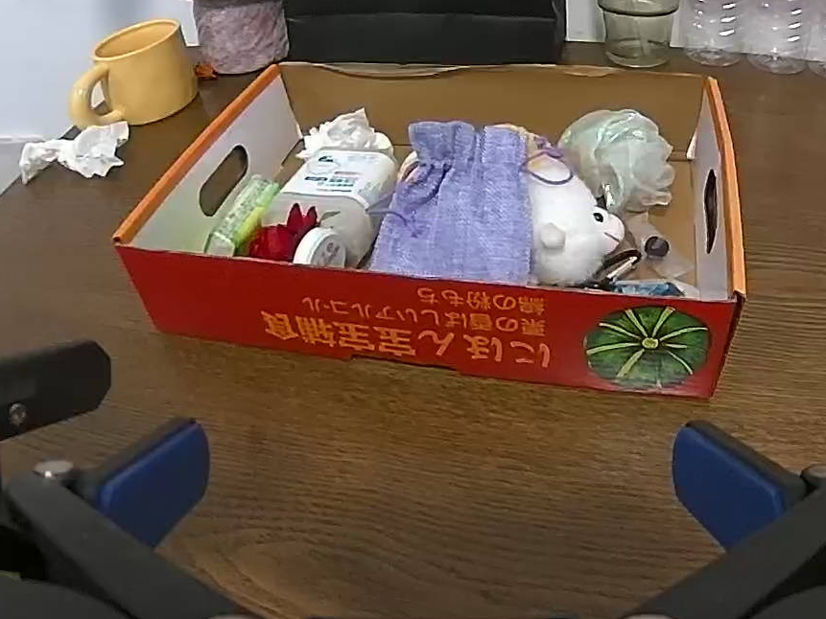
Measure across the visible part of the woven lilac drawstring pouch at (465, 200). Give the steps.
True span ≈ 7.7 cm
Edges: (393, 196), (529, 205)
Span in the image = √((529 − 393)² + (205 − 196)²) = 136 px
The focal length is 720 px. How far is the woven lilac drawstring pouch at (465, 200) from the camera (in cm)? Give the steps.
Distance from the camera = focal length × true span ÷ span in the image = 720 × 7.7 ÷ 136 = 40.8 cm
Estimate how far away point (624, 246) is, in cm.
42.6
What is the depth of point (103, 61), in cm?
60.1
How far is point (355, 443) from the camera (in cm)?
34.0
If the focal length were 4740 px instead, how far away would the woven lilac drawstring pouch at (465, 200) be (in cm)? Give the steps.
Distance from the camera = focal length × true span ÷ span in the image = 4740 × 7.7 ÷ 136 = 268.4 cm
